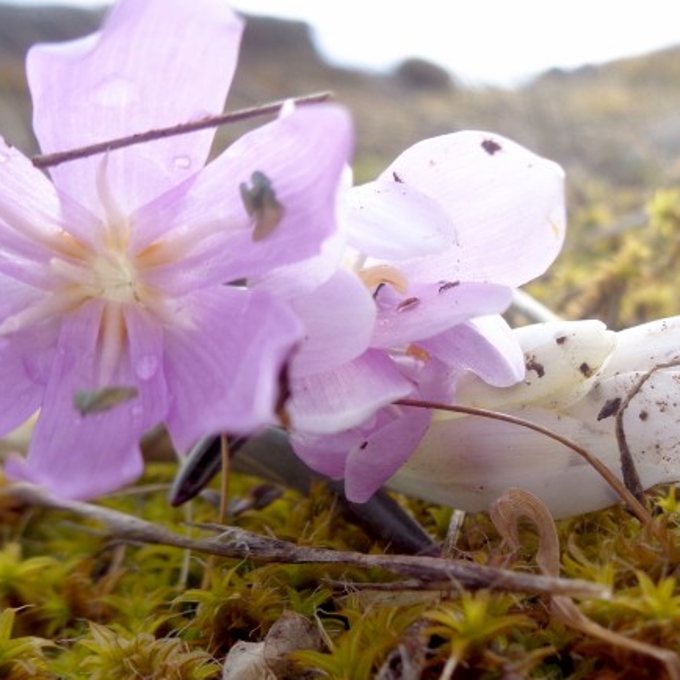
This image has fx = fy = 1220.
Query: Please report the distance between the lens and the point at (130, 383). [metres]
Result: 0.081 metres.
Query: What's the spatial distance between the pink flower at pixel (91, 237) and the pale dry stick at pixel (318, 557)? [metres]
Result: 0.026 metres.
Query: How far off is the pale dry stick at pixel (318, 557) from whoever took this picture? [metres]
Result: 0.085 metres.
Query: Could you estimate how far the pink flower at pixel (91, 237) is from the camera? [metres]
Result: 0.081 metres.
Query: The point at (130, 383) from the point at (270, 127), distance? [metres]
Result: 0.020 metres.
Query: Say whether the point at (104, 72) is located less than 0.038 metres from the camera that shot this. Return a boolean.
Result: False
Query: What's the z-distance of the point at (295, 281) from the camera? [metres]
Result: 0.077 metres.
Query: So how far away from us is the point at (270, 127) in this picture? [metres]
Result: 0.075 metres.
